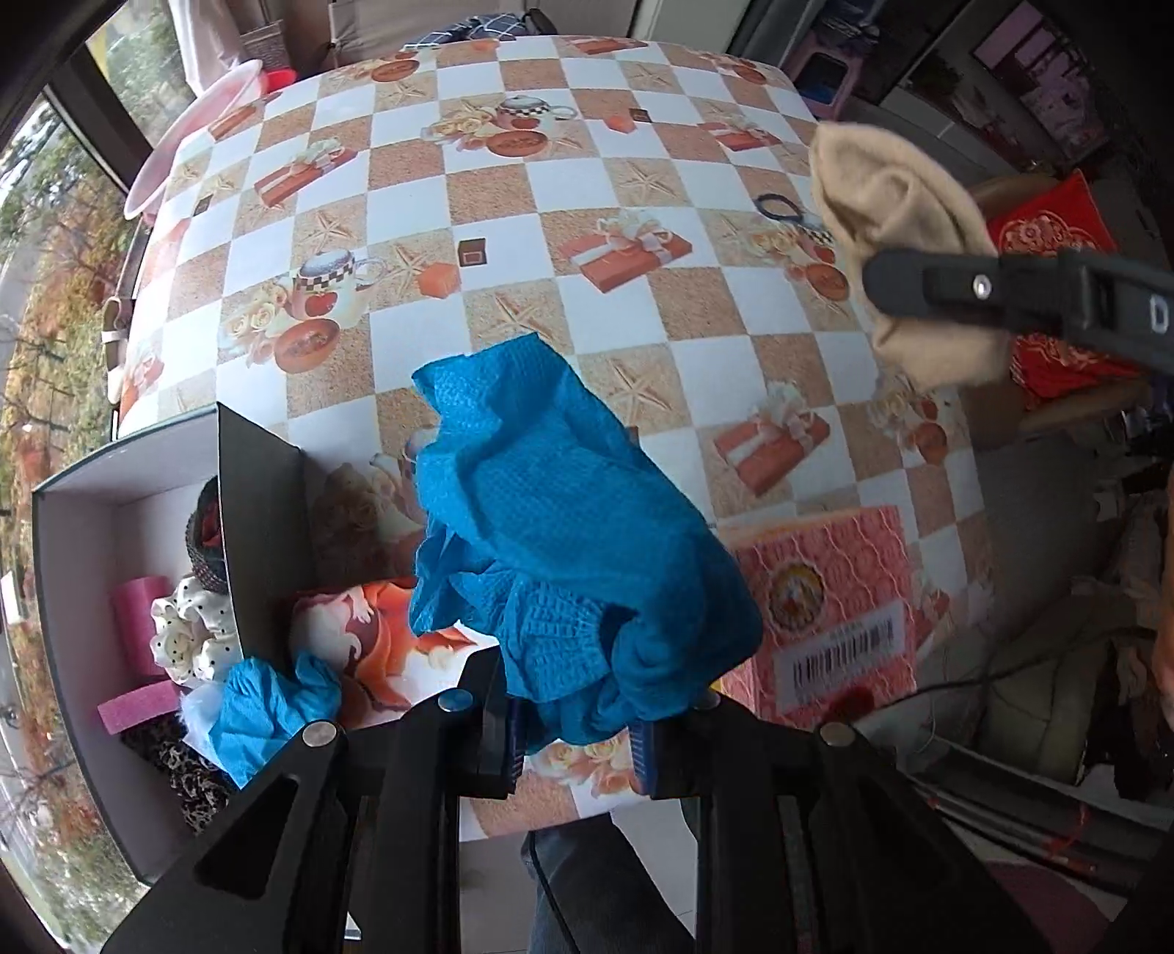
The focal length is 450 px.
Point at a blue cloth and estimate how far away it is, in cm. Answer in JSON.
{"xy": [560, 544], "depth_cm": 6.3}
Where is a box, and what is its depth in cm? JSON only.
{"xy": [829, 581], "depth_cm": 12.9}
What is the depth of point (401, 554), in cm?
25.7
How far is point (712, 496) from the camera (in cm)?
28.7
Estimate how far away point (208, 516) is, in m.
0.178
